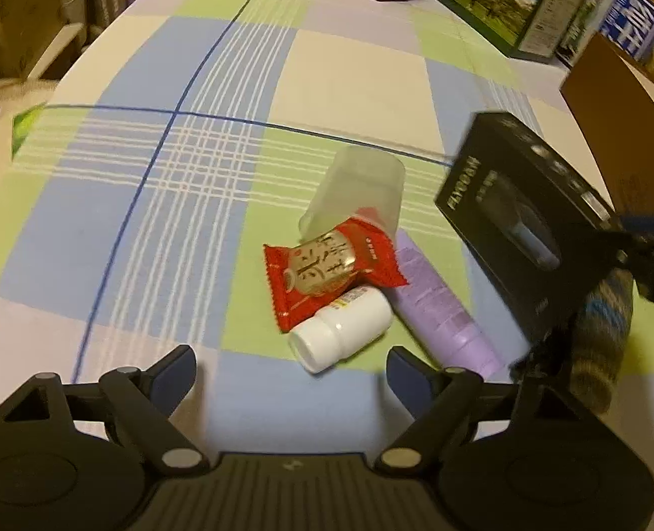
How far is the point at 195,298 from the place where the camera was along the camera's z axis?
18.9 centimetres

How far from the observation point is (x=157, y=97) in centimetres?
25.6

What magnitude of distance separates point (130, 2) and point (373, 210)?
154.1cm

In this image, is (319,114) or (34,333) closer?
(34,333)

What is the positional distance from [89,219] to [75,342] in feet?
0.26

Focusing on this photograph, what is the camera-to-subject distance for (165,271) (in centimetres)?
19.2

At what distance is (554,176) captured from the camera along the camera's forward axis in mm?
179

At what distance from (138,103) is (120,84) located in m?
0.04

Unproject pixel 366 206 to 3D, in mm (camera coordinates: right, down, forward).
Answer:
(22, -33, 209)

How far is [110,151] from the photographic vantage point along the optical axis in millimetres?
223

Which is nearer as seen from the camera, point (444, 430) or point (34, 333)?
point (444, 430)

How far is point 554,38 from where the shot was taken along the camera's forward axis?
421 mm

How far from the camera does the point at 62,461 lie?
0.157 ft

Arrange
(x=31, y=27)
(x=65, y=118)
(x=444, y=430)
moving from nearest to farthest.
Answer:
(x=444, y=430) → (x=65, y=118) → (x=31, y=27)

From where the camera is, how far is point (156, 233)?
20.2cm

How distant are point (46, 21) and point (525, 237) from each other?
128.1 cm

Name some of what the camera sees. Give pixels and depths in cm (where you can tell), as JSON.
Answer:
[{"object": "red snack packet", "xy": [328, 269], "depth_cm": 18.0}, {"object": "brown cardboard box", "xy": [629, 108]}, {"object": "white pill bottle", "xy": [343, 329], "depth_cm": 17.1}, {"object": "frosted plastic cup", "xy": [355, 193], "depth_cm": 21.8}, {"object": "purple bottle", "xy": [443, 309], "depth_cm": 19.0}]

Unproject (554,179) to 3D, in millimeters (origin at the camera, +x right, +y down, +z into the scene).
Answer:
(128, -47, 177)
